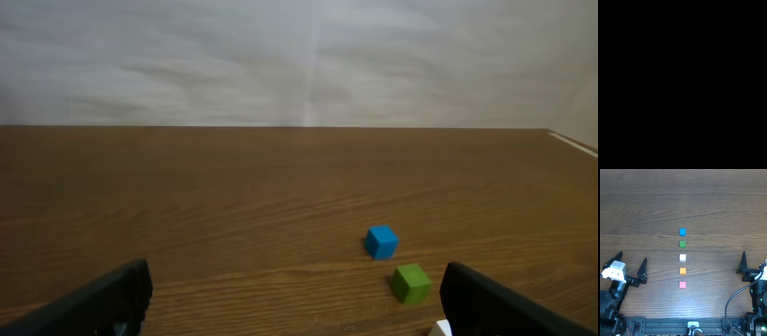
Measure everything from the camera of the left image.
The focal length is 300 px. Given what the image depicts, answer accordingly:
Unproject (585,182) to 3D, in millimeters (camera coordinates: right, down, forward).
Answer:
(605, 27, 619)

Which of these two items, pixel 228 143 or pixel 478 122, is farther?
pixel 478 122

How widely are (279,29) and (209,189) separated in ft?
1.092

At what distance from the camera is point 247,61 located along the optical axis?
0.578m

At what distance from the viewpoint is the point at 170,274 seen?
11.83 inches

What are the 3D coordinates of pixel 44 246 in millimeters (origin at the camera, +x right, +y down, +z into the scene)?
(-255, 81, 309)

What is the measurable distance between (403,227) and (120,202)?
374 millimetres

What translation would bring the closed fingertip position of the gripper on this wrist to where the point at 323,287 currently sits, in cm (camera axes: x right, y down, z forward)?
(3.2, 8.7, 21.4)

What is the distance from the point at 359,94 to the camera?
26.75 inches

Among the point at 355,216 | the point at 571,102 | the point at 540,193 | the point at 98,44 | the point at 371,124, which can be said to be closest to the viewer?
the point at 355,216

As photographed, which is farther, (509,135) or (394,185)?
(509,135)

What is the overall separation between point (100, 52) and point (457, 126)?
0.833 meters

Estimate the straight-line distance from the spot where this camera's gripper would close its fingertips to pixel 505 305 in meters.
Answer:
0.056

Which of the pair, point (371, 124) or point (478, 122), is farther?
point (478, 122)

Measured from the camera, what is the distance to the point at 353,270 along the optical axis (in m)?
0.336

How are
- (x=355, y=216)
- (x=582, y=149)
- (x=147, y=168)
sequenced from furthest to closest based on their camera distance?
1. (x=582, y=149)
2. (x=147, y=168)
3. (x=355, y=216)

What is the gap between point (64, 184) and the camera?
40.0 centimetres

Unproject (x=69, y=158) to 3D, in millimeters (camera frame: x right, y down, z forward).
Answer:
(-336, -16, 454)

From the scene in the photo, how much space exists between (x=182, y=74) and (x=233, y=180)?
245 mm

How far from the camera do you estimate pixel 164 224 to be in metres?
0.360

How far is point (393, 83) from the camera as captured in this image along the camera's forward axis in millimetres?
687

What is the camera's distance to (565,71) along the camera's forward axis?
0.813 metres

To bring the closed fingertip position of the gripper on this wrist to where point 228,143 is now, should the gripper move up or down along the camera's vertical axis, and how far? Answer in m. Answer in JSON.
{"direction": "up", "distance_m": 0.083}

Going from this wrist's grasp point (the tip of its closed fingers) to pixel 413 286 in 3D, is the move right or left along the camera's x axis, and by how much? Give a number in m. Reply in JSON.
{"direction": "right", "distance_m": 0.119}

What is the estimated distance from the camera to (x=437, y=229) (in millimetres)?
415

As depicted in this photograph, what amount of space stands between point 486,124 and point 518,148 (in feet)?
0.412

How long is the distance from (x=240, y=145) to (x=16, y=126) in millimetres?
380
